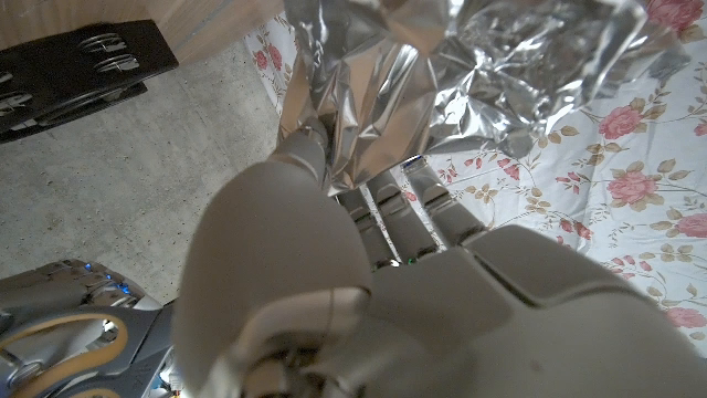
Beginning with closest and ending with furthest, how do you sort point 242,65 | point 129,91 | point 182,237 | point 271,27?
point 129,91
point 271,27
point 182,237
point 242,65

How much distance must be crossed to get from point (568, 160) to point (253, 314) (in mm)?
615

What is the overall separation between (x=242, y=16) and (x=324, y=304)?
1.858 ft

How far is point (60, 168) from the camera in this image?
0.58m

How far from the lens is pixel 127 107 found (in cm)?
66.4

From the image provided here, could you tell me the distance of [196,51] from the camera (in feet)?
1.95

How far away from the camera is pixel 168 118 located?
736 millimetres

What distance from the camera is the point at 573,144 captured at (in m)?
0.45

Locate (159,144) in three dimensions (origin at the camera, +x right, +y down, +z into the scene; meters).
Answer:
(-0.555, -0.163, 0.725)

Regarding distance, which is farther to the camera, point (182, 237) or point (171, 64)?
point (182, 237)

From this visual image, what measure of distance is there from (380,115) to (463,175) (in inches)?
22.24

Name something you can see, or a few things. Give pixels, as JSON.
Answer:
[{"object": "foil", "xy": [464, 66]}]

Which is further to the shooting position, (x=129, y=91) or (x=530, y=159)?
(x=530, y=159)

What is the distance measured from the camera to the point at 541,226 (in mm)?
575

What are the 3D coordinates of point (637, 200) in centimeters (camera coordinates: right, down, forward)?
(51.3, -0.7, 43.7)

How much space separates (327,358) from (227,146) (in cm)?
95.3

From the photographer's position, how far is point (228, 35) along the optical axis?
0.59 m

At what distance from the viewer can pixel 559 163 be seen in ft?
1.57
